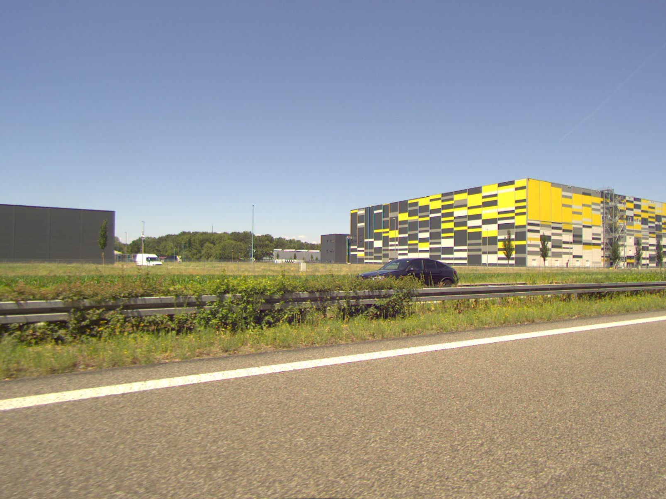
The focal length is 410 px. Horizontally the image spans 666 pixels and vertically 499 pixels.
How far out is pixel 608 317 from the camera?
10123mm

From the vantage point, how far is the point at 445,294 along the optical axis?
10.6 meters

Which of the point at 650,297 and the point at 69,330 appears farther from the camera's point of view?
the point at 650,297

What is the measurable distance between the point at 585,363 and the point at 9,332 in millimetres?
9026

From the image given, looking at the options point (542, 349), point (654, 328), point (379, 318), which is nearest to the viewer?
point (542, 349)

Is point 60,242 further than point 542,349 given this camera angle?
Yes

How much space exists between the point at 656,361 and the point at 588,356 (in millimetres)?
888

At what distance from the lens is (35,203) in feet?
212

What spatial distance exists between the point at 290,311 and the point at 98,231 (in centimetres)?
5932

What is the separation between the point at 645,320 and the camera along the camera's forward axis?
1004cm

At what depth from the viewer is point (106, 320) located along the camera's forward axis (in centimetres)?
621

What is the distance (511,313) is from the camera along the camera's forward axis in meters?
9.72

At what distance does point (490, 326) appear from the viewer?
8.64 meters

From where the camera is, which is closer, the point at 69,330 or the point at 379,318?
the point at 69,330

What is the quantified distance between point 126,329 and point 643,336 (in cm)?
942

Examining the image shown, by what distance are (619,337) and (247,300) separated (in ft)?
22.8

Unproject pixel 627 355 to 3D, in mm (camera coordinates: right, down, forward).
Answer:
(4469, 1551, 6332)

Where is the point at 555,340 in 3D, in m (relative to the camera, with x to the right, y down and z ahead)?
(3.92, 1.54, 7.35)

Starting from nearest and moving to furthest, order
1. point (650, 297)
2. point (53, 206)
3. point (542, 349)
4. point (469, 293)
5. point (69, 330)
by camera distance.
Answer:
point (69, 330) → point (542, 349) → point (469, 293) → point (650, 297) → point (53, 206)

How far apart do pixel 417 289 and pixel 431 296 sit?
1.65ft

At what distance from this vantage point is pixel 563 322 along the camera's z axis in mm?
9348

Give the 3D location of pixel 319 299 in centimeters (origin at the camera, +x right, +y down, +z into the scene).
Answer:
(-29, 101, 859)

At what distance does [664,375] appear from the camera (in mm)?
5379
